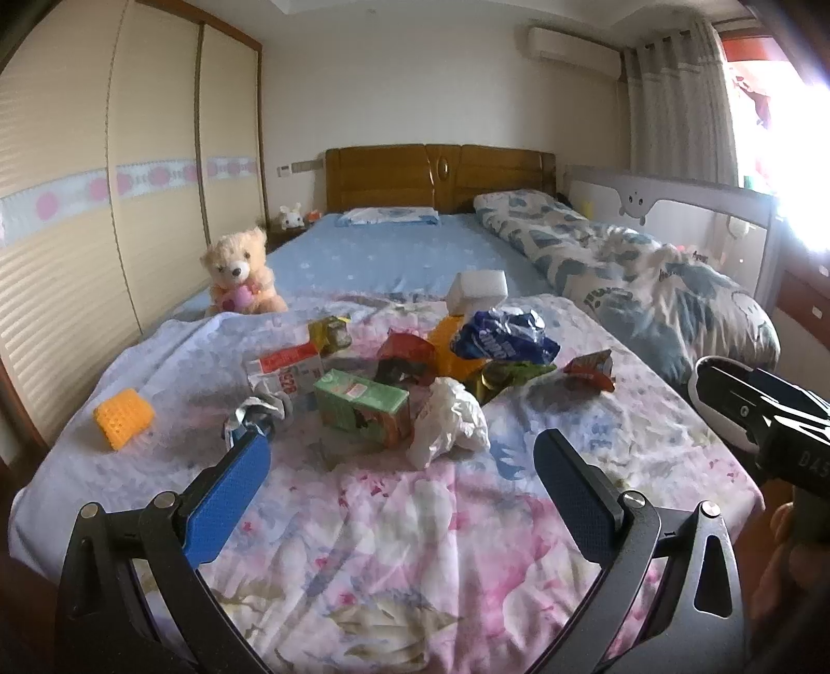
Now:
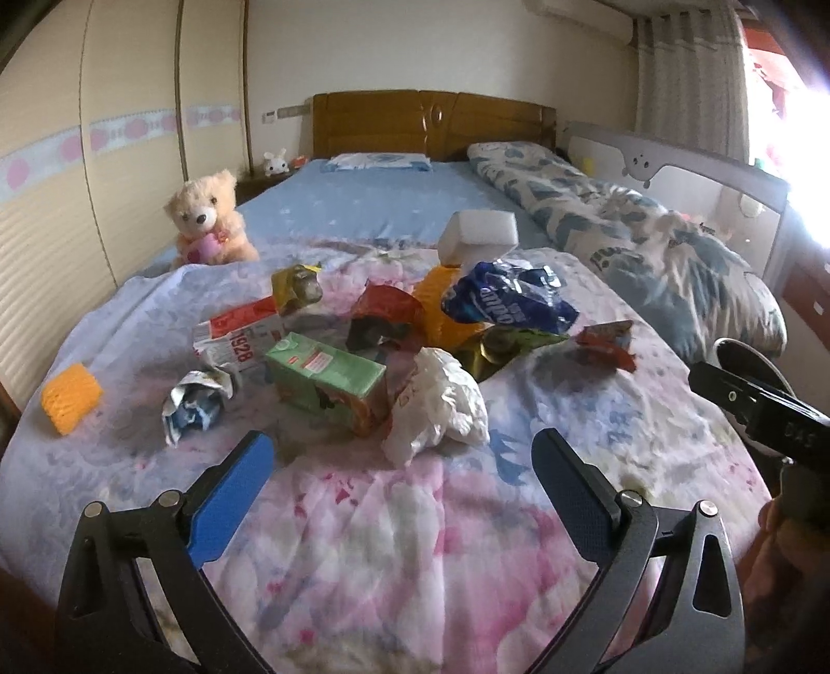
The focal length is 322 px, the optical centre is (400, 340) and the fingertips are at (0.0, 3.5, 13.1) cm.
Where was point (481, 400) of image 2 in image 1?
[481, 414]
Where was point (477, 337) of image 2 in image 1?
[479, 370]
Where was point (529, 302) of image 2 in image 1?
[518, 340]
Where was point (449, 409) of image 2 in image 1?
[456, 418]
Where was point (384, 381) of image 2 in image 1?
[408, 405]
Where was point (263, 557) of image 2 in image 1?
[312, 539]
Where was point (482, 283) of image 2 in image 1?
[480, 327]
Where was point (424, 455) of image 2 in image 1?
[439, 460]
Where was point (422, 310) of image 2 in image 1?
[435, 352]
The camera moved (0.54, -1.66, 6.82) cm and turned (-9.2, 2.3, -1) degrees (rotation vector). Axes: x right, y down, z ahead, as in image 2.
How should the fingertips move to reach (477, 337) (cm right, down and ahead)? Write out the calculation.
Same point in image 1: (479, 370)
Lens distortion: too large to triangulate
Estimated depth ≈ 24.3 cm
Right of the camera ≈ 6.0 cm
Down from the camera ≈ -0.2 cm
From the fingertips = (right, down, depth) - fingertips = (6.0, -0.2, 24.3) - (0.0, 3.5, 13.1) = (6.0, -3.7, 11.2) cm
Between the fingers? no
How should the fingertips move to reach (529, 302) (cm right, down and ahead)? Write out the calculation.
Same point in image 1: (518, 340)
Lens distortion: small
With the camera's turn undone = (518, 340) rotated by (9.2, -2.3, 1) degrees = (505, 290)
Parallax in x = 505 - 529 = -24 px
Pixels from centre = 505 - 400 = 105 px
Depth = (focal length · move right - pixels from centre · move ahead) / parallax = (322 · 0.54 - 105 · 6.82) / (-24) = (173.88 - 716.1) / (-24) = -542.22 / (-24) = 22.6 cm
Right of the camera ≈ 9.7 cm
Down from the camera ≈ -2.9 cm
From the fingertips = (right, down, depth) - fingertips = (9.7, -2.9, 22.6) - (0.0, 3.5, 13.1) = (9.7, -6.4, 9.5) cm
Between the fingers? no
